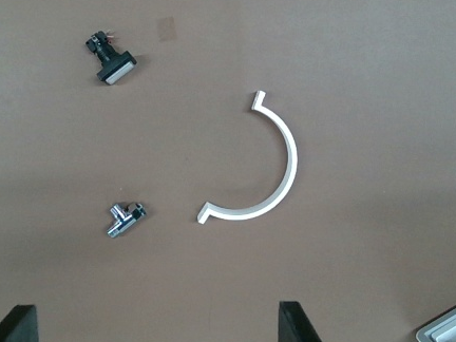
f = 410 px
Measured from the fingertips, the small metal fitting seen at (127, 216) is 0.40 m away.
